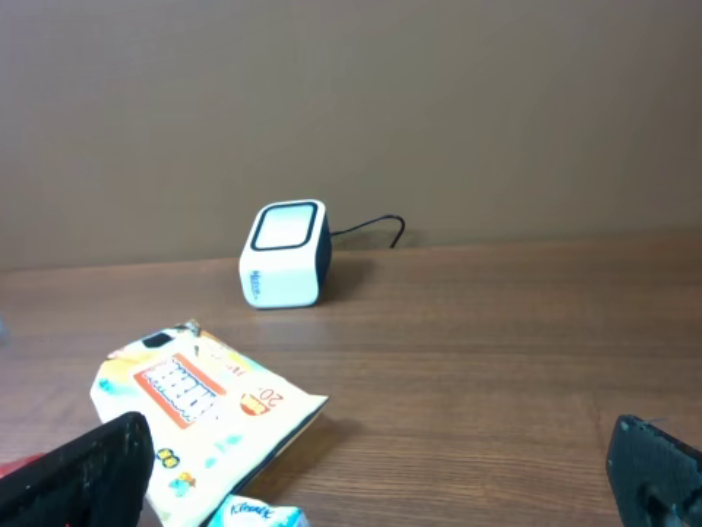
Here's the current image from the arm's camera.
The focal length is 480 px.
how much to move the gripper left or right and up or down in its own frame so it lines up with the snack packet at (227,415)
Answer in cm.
Shift 11.1 centimetres left and 17.0 centimetres down.
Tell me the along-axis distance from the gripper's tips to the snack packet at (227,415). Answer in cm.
About 19.1 centimetres.
